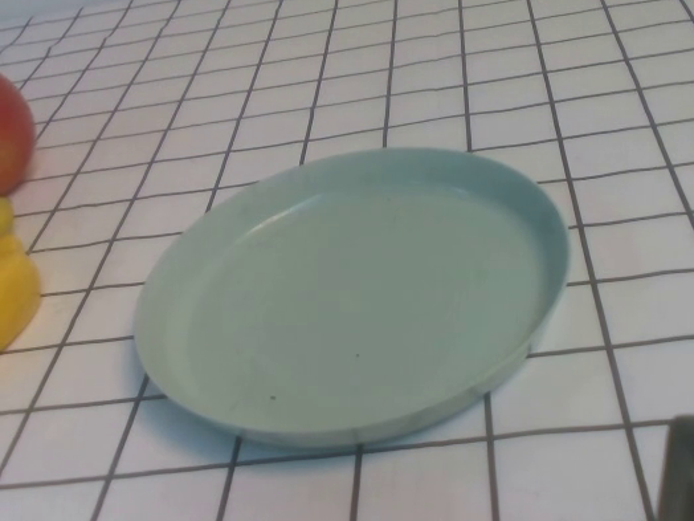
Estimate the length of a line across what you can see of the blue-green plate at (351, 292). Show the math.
Real size ≈ 19.6 cm
Edge pixels: (142, 363), (567, 235)
Apparent size = √((567 − 142)² + (363 − 235)²) = 444 px
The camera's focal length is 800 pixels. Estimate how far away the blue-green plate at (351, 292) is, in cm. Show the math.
Depth = focal length × real size / apparent size = 800 × 19.6 / 444 = 35.3 cm
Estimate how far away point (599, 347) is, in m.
0.34
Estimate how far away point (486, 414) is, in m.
0.32
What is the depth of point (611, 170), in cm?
44.1
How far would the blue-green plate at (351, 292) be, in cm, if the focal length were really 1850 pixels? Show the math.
Depth = focal length × real size / apparent size = 1850 × 19.6 / 444 = 81.7 cm
